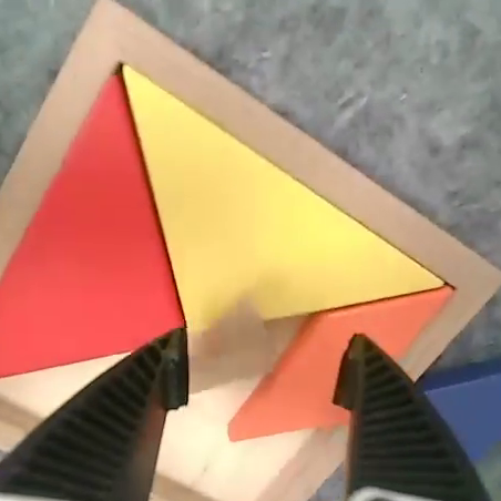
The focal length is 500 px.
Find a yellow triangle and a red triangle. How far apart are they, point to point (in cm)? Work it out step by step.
Yellow triangle: at (253, 222), depth ~ 12.8 cm
Red triangle: at (65, 278), depth ~ 13.3 cm
Difference in the image plane ~ 5.1 cm
Depth difference = 13.3 - 12.8 = 0.5 cm
Total distance = sqrt(difference in the image plane**2 + depth difference**2) = sqrt(5.1**2 + 0.5**2) = 5.1 cm
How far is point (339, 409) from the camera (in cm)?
14.7
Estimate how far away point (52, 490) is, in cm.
7.8
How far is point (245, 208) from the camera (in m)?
0.127
